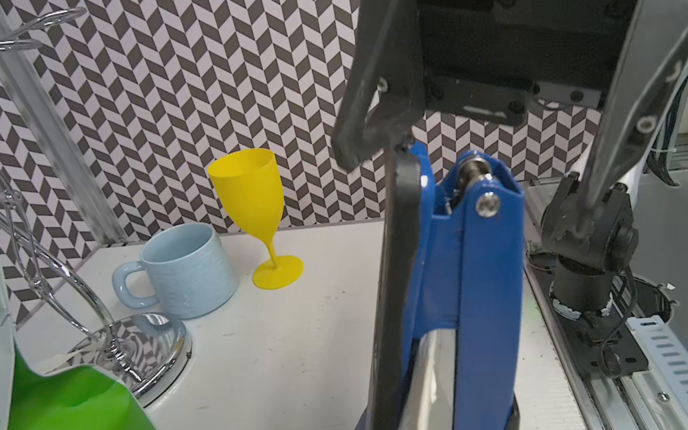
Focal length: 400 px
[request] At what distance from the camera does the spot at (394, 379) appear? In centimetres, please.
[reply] 10.8 centimetres
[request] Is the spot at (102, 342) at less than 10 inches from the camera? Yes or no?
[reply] No
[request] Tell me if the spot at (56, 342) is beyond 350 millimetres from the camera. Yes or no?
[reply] Yes
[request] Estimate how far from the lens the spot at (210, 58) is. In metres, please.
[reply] 0.651 metres
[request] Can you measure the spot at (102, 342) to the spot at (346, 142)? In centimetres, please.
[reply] 50.4 centimetres
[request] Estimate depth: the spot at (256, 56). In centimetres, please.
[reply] 64.2 centimetres
